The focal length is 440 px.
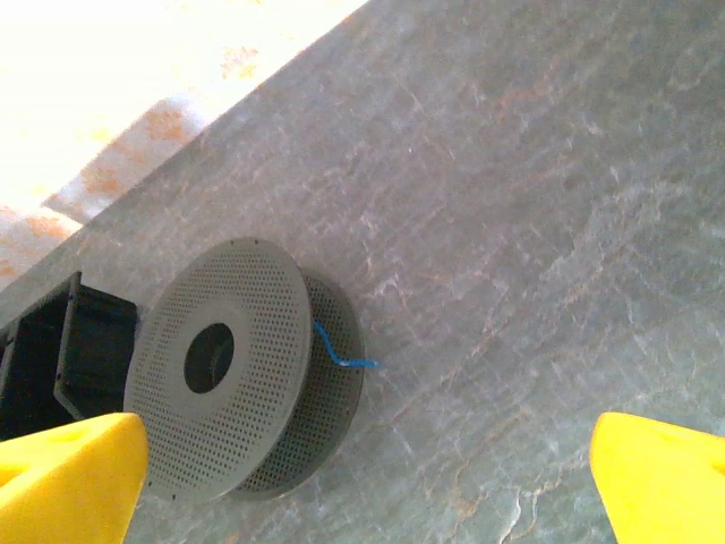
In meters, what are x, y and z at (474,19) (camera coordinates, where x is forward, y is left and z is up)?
(0.422, -0.103, 0.238)

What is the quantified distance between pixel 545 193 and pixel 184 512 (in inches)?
15.36

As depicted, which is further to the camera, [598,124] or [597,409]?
[598,124]

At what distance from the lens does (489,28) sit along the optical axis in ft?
1.332

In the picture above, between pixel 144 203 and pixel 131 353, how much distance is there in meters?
0.238

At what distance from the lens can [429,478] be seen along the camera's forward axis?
0.280 m

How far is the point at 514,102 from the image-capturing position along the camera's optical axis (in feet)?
1.175

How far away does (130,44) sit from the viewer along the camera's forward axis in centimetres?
52.0

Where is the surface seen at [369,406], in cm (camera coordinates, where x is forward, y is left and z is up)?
(32.1, -0.2, -10.0)

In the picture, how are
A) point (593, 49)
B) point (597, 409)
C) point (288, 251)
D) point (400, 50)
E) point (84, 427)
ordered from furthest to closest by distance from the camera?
point (400, 50) → point (288, 251) → point (593, 49) → point (597, 409) → point (84, 427)

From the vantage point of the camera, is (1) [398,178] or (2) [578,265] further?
(1) [398,178]

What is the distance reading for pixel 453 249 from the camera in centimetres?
33.5

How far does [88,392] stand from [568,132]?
0.488 m

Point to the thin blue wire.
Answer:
[356, 363]

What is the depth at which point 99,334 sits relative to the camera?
472mm

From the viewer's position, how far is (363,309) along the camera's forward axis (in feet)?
1.176

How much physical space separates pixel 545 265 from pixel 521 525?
15.6 cm

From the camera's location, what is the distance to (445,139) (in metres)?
0.382
